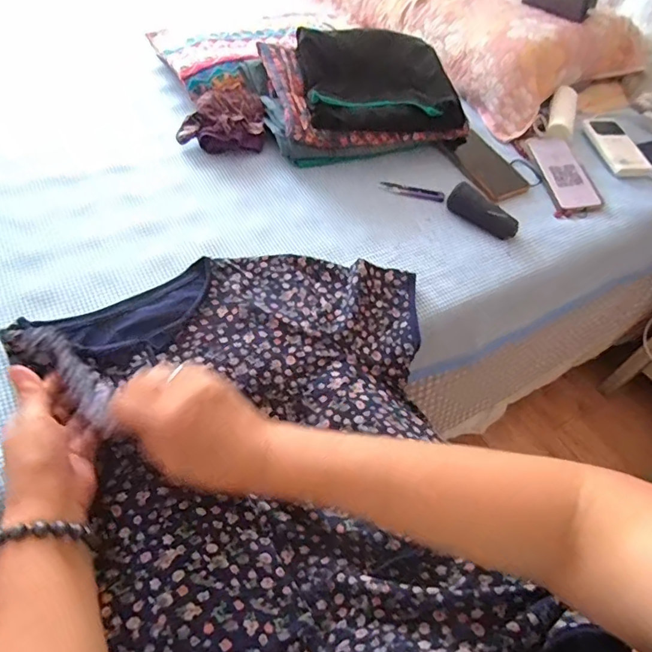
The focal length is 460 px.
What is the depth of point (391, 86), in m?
0.695
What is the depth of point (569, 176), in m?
0.762
